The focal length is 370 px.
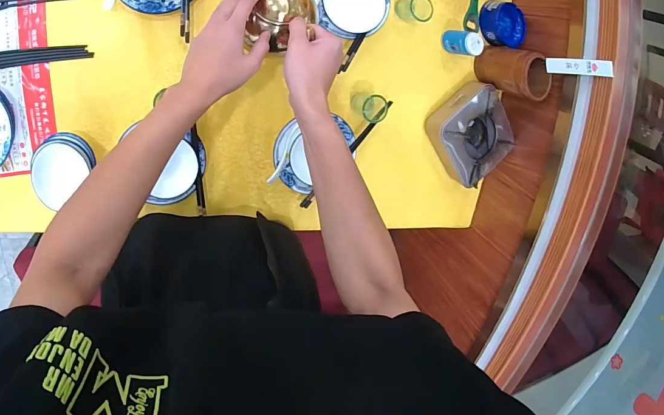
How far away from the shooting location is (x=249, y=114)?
0.639m

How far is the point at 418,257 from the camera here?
1.182m

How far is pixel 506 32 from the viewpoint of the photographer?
2.388 feet

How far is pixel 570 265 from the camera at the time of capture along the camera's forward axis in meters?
0.691

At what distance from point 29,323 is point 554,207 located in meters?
0.862

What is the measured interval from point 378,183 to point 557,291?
48.5cm

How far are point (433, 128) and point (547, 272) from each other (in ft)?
1.308

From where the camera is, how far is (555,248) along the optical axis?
684 millimetres

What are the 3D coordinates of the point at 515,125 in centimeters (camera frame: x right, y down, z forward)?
(45.7, -19.6, 82.0)

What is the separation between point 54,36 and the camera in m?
0.449

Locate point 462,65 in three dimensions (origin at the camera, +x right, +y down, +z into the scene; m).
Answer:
(0.300, -0.306, 0.746)

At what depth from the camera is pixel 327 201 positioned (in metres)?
0.449

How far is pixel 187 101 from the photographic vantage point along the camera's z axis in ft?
1.242

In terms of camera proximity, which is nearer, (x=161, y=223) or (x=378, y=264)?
(x=378, y=264)

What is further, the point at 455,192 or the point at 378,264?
the point at 455,192

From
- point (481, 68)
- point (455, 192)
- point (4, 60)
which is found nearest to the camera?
point (4, 60)

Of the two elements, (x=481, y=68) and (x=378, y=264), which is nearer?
(x=378, y=264)

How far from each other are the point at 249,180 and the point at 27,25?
0.512 m

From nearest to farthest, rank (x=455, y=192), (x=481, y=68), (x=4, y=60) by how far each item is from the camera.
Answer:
(x=4, y=60) → (x=481, y=68) → (x=455, y=192)

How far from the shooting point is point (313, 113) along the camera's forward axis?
1.404 feet

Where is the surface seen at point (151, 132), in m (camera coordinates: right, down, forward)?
(-0.184, -0.080, 0.349)

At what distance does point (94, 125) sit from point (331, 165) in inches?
16.71

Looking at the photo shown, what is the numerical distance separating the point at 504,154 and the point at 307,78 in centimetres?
56.6
